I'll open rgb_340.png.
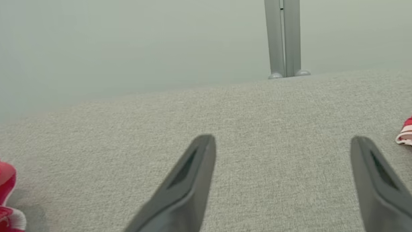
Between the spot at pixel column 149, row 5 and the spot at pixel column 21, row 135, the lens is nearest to the spot at pixel column 21, row 135.
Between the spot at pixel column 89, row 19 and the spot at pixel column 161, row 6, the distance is 15 centimetres.
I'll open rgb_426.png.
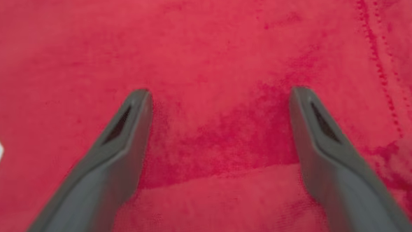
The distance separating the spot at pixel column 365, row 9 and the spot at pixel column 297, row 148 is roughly 6 centimetres.
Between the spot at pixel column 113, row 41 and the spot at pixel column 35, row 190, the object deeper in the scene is the spot at pixel column 113, row 41.
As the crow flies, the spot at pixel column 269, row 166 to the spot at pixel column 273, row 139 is 1 centimetre.
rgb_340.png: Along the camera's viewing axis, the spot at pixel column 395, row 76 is 39 centimetres out.
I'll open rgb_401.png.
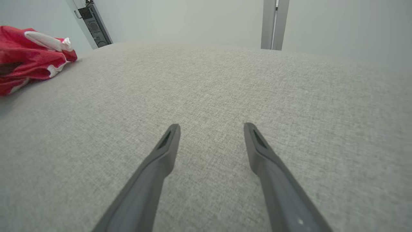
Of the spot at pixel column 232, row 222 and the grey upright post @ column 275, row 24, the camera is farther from the grey upright post @ column 275, row 24.
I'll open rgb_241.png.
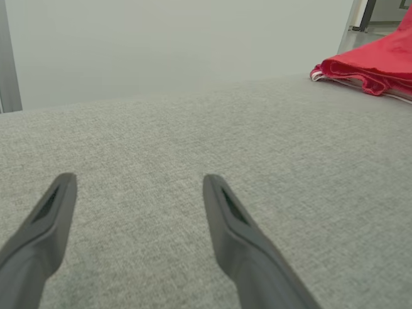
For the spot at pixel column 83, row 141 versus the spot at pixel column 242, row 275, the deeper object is the spot at pixel column 83, row 141.
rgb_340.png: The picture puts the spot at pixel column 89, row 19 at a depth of 74 centimetres.
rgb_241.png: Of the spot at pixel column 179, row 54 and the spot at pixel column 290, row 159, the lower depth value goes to the spot at pixel column 290, row 159.
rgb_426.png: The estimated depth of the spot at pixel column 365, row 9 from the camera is 12 centimetres.
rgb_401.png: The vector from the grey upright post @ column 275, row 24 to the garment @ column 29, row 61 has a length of 64 centimetres.
